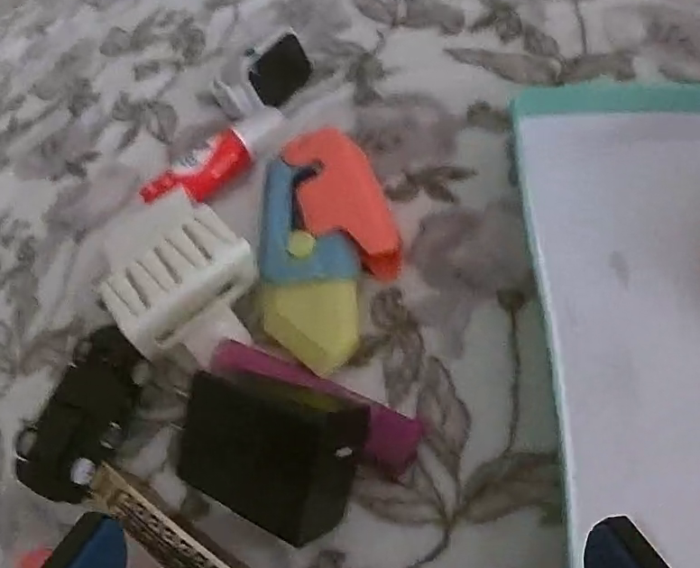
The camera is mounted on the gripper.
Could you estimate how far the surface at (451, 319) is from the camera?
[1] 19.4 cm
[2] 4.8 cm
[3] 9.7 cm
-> [1]
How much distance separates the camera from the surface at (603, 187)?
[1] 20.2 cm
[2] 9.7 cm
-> [1]
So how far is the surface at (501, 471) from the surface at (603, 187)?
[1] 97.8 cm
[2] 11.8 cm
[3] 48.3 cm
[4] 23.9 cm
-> [2]
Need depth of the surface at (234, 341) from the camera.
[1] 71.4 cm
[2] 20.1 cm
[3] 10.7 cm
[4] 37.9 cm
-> [2]
